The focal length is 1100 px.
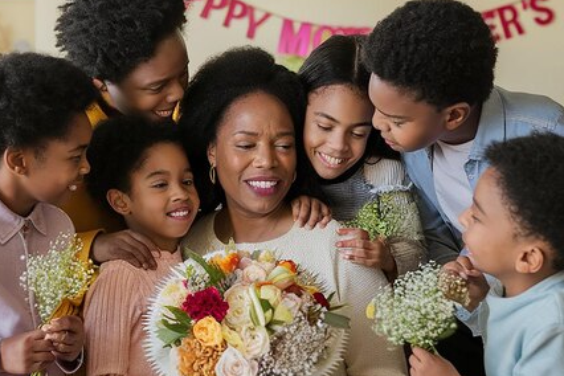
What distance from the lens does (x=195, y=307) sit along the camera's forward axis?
6.63 ft

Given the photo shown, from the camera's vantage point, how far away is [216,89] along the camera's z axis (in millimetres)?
2715

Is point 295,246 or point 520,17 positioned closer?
point 295,246

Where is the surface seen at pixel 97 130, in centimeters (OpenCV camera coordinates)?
(-45, -14, 268)

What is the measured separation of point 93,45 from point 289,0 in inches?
199

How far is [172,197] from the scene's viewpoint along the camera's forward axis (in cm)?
256

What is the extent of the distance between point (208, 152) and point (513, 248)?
3.01ft

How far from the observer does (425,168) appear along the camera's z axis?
288 cm

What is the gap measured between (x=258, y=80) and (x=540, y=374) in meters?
1.09

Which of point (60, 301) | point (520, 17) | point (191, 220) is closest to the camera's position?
point (60, 301)

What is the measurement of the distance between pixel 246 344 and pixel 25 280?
56cm

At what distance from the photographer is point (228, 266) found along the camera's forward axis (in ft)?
7.06

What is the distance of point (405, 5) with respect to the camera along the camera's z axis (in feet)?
8.46

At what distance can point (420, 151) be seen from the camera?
9.42 feet

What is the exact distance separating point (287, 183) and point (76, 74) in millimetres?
562

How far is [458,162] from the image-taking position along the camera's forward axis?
9.03 feet

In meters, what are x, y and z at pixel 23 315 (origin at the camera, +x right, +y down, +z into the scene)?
(-0.54, 0.26, 2.26)

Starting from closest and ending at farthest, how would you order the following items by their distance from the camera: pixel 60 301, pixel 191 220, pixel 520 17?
pixel 60 301, pixel 191 220, pixel 520 17

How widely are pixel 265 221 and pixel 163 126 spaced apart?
34 cm

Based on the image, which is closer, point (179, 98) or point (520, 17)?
point (179, 98)

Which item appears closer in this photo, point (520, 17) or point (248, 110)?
point (248, 110)

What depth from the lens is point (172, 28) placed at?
2986 millimetres

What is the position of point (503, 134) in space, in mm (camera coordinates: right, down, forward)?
(527, -127, 2632)
